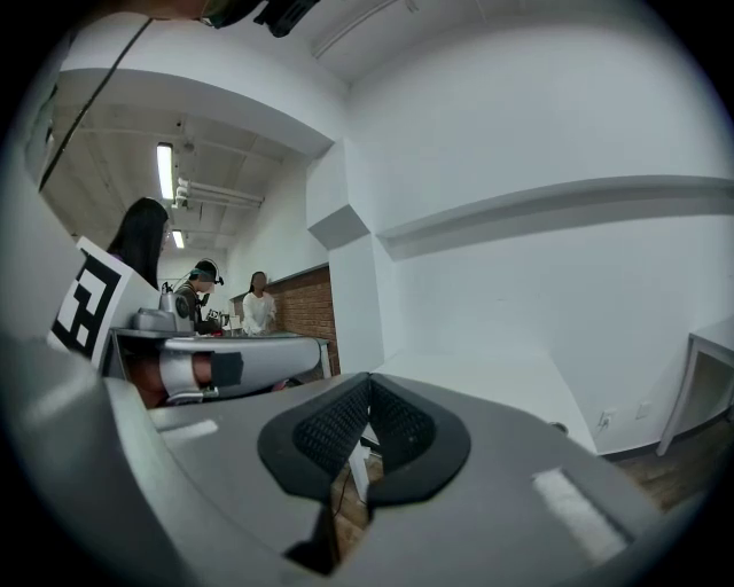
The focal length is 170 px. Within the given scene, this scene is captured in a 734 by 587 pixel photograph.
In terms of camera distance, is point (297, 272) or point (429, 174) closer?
point (429, 174)

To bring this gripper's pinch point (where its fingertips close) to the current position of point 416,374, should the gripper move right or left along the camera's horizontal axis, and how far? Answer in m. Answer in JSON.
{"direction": "right", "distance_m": 0.222}

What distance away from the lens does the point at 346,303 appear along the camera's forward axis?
1.072 metres

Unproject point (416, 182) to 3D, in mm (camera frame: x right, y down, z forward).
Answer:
(239, -532, 776)

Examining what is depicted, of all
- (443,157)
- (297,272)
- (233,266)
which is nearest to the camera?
(443,157)

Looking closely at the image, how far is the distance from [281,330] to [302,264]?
1.182 meters

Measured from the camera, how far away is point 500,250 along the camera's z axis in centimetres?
69.5

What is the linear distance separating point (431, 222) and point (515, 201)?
1.369 feet

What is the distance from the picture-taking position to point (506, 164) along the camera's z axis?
1.687 feet

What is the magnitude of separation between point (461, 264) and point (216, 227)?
5148 millimetres

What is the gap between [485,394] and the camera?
0.476 metres

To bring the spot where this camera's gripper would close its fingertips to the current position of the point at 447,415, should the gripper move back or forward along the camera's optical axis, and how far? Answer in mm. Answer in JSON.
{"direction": "back", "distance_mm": 48}

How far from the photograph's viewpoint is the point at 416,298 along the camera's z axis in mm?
976

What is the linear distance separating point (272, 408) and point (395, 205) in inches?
37.64

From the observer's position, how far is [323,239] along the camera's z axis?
43.15 inches

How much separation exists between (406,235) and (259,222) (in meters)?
2.530

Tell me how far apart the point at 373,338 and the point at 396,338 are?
0.145 metres

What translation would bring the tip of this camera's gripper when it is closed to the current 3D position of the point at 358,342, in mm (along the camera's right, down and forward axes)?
(-57, 268, 906)

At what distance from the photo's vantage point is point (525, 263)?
0.626m

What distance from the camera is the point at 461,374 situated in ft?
2.132

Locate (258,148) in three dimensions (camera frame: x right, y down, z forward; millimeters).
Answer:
(-1441, -1832, 1663)

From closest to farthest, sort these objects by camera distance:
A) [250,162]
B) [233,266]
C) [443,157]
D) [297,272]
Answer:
1. [443,157]
2. [297,272]
3. [250,162]
4. [233,266]

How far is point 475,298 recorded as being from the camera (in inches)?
30.67

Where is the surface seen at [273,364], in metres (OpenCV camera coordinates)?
(-0.059, 0.047, 0.095)

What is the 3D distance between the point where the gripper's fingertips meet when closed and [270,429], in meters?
0.066

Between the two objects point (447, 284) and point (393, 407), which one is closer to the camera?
point (393, 407)

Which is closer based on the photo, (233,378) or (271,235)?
(233,378)
